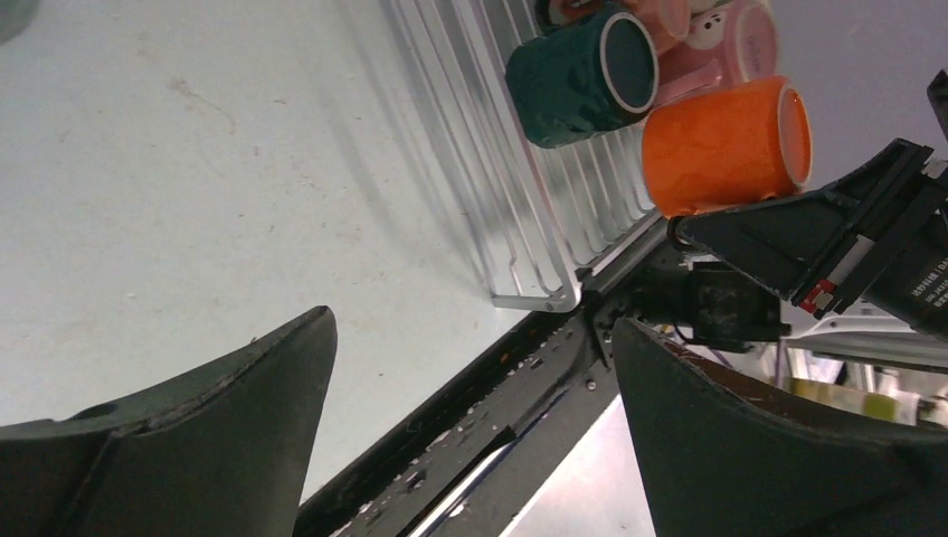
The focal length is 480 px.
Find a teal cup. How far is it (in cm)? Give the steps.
Location: (580, 77)
Endpoints: (566, 27), (604, 131)
Size in the image = sqrt((604 - 566)**2 + (131 - 27)**2) = 111 px
True size ~ 7.6 cm
Depth = focal length * true size / size in the image = 480 * 7.6 / 111 = 32.9 cm
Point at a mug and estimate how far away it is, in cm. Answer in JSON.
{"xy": [726, 151], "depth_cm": 31.3}
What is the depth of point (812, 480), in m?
0.060
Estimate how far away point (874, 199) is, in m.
0.248
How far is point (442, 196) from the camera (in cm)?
39.2
